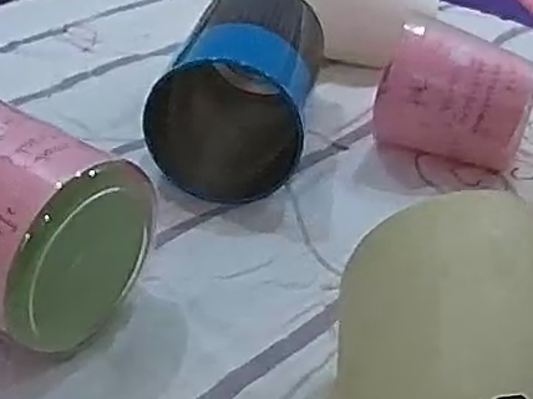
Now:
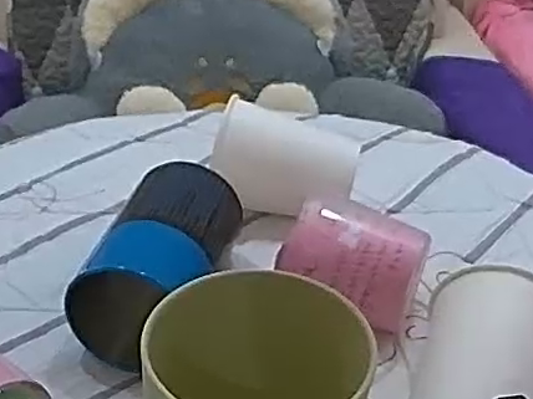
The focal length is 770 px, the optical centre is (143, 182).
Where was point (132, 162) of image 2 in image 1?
[178, 11]
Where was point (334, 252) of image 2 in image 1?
[446, 70]
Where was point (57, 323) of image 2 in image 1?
[122, 152]
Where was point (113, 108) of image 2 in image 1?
hidden
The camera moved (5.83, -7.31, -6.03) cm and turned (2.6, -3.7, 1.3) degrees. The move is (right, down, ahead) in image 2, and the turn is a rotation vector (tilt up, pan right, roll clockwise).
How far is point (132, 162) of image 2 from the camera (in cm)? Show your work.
Same point in image 1: (178, 11)
Lens distortion: small
Corrected for the turn = (178, 11) rotated by (-2.6, 3.7, -1.3) degrees = (224, 45)
Disparity in y = 45 − 162 = -117 px
Pixels from centre = 45 − 182 = -137 px
Depth = (focal length × move down − pixels from centre × move ahead) ÷ disparity = (770 × (-7.31) − (-137) × (-6.03)) ÷ (-117) = (-5628.7 − 826.11) ÷ (-117) = -6454.81 ÷ (-117) = 55.2 cm
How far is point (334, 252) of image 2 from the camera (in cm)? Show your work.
Same point in image 1: (446, 70)
Lens distortion: too large to triangulate
Estimated depth ≈ 37.1 cm
